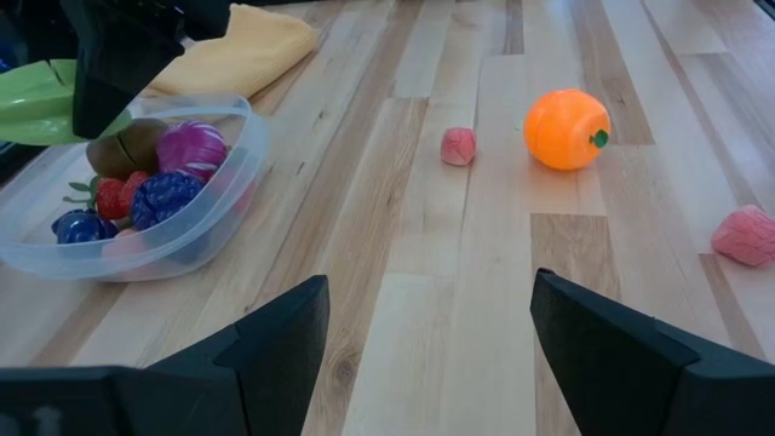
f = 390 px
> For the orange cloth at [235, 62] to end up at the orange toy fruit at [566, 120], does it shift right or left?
Right.
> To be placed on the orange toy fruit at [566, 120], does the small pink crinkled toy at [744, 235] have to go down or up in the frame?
Up.
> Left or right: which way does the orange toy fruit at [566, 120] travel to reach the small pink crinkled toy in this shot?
Right.
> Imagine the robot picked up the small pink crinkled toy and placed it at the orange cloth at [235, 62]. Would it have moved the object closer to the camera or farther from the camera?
Farther.
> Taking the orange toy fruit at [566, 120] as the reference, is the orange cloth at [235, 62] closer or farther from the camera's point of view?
Farther.
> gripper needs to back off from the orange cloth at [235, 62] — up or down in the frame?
Down.
